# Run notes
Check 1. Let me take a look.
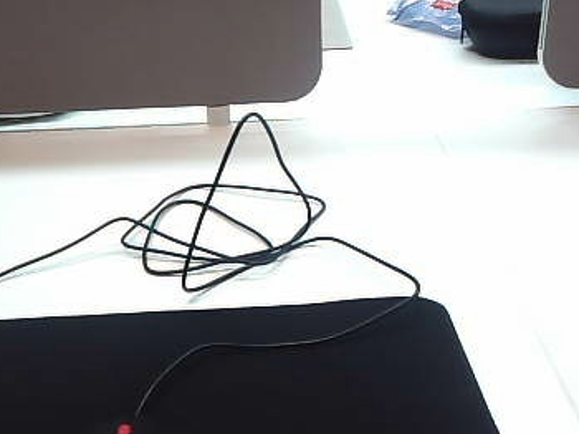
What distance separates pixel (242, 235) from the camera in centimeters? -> 52.3 centimetres
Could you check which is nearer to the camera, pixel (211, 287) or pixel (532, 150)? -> pixel (211, 287)
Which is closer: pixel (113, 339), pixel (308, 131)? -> pixel (113, 339)
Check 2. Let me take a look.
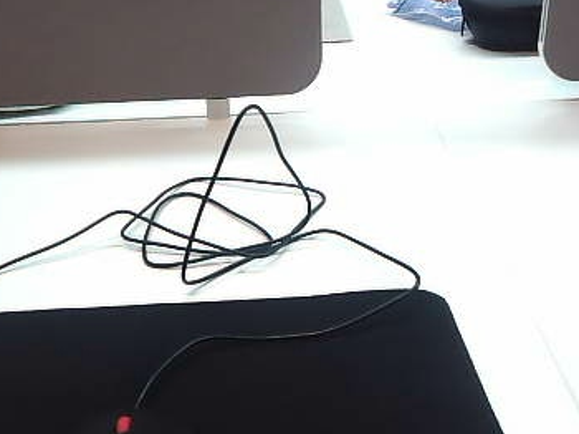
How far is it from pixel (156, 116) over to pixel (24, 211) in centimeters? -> 21.7 centimetres
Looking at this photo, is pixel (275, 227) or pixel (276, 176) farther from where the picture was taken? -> pixel (276, 176)
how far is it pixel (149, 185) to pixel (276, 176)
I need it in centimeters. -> 10.2 centimetres
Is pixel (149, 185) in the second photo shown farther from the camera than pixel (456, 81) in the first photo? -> no
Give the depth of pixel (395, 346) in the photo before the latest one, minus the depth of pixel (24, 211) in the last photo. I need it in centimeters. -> -16.4 centimetres
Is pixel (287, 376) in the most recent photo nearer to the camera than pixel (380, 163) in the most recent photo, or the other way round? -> pixel (287, 376) in the most recent photo
